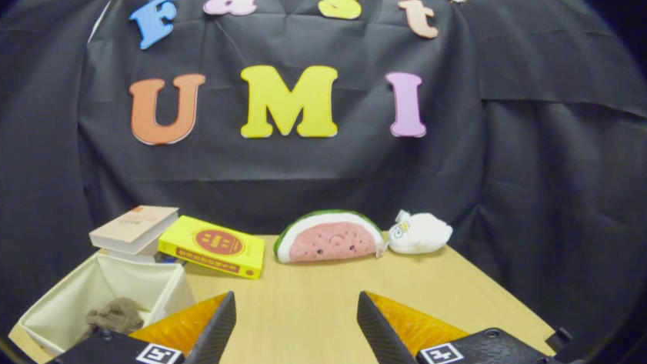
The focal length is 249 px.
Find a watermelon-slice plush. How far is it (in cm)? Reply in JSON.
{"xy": [329, 237], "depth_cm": 62.6}
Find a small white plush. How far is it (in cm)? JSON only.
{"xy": [418, 233], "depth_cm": 64.1}
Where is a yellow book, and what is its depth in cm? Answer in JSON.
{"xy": [213, 247], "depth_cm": 57.7}
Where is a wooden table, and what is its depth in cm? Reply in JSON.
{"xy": [297, 338], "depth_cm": 36.1}
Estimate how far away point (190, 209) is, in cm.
91.0
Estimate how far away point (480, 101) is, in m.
0.869
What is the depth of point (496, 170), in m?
0.852
